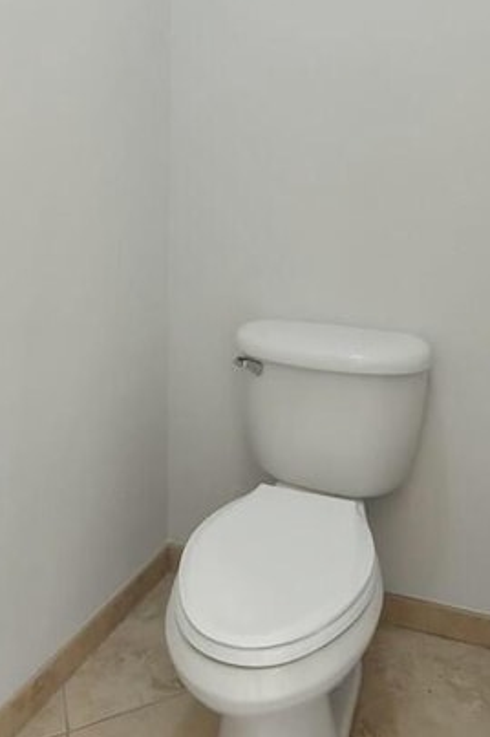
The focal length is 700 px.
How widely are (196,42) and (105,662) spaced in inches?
55.3

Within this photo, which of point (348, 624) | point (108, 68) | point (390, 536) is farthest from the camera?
point (390, 536)

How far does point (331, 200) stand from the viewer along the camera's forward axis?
1585mm

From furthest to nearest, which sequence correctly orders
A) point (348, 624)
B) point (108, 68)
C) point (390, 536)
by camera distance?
point (390, 536) > point (108, 68) > point (348, 624)

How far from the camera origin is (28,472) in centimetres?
144

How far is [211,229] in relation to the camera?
173 cm

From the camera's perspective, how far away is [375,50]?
1455 mm

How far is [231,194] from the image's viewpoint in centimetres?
169

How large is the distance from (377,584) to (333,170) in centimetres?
85

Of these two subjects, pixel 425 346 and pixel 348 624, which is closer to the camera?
pixel 348 624

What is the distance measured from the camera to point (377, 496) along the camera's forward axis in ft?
5.44

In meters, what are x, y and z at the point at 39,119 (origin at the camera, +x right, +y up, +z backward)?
(-0.39, 0.48, -1.29)

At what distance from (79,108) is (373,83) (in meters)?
0.65

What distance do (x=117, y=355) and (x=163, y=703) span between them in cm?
68

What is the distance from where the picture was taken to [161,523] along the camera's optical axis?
196cm

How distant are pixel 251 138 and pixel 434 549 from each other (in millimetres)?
1038

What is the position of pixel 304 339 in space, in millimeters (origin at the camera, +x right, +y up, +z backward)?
(132, 79, -1555)

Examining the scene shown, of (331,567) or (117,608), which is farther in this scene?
(117,608)

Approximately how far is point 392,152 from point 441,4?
344 millimetres

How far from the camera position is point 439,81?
1.42 metres

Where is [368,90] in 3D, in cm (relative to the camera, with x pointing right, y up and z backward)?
(28, 63, -148)

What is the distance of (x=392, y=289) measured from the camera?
1.58 meters

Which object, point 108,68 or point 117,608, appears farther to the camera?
point 117,608
